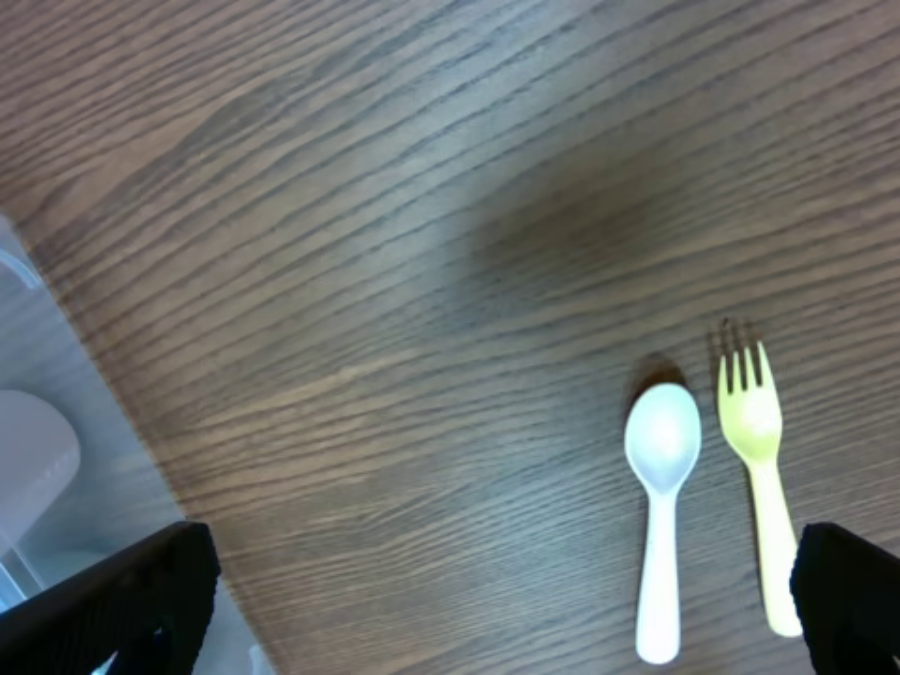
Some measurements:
> how far is the green fork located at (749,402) off the gripper centerline, left or right, in millimeters? Use a full sentence.
The lateral move that lines the hand up with the green fork is 107 mm to the right.
> Robot, how far forward along the tool axis is the green fork from your fingertips, in millimeters? Use a full sentence.
The fingertips would draw level with the green fork after a forward move of 152 mm.
